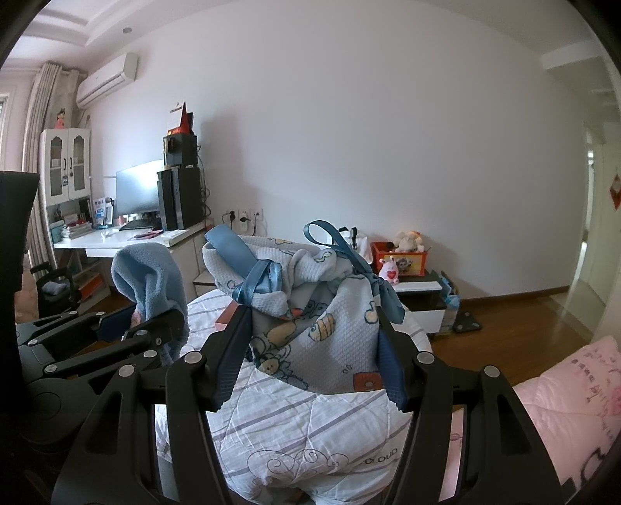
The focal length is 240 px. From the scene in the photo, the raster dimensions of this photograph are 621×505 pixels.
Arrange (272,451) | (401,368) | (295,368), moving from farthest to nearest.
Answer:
(272,451)
(295,368)
(401,368)

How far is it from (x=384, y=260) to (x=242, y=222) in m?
1.04

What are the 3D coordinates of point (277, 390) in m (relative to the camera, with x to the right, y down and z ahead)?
(-0.049, 0.232, 0.344)

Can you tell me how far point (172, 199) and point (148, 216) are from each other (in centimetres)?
54.0

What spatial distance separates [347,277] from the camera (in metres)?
0.12

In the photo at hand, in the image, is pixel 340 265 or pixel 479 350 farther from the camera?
pixel 479 350

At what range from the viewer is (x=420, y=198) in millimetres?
1586

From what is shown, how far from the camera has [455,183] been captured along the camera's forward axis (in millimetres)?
1524

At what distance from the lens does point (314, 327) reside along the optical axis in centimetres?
10.1

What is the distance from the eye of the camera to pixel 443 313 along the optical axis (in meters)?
1.39

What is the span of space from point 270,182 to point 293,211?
261 millimetres

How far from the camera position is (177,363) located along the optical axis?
6.8cm

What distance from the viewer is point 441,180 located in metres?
1.53

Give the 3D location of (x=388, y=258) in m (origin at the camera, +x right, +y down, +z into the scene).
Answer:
(0.527, 0.057, 1.478)

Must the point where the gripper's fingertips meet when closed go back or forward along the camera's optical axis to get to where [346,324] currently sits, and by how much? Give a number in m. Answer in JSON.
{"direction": "back", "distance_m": 0.030}

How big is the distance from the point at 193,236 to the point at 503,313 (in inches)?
108.03

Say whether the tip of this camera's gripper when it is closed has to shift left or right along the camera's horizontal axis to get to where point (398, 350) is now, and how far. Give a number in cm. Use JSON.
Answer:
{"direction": "right", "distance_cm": 3.3}

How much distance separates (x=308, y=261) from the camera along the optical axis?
0.12m

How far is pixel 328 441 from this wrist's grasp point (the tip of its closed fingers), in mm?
259

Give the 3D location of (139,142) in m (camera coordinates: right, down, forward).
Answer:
(-1.501, -0.956, 1.591)

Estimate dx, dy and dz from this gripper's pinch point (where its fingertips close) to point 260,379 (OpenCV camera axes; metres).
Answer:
(-0.081, 0.188, 0.236)

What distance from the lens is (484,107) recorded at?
4.205 ft

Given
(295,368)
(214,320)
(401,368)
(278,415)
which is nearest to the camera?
(401,368)

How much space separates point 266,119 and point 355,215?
937mm

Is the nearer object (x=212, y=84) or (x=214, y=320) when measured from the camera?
(x=214, y=320)

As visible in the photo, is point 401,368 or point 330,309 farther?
point 330,309

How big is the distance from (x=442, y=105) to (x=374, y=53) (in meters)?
0.63
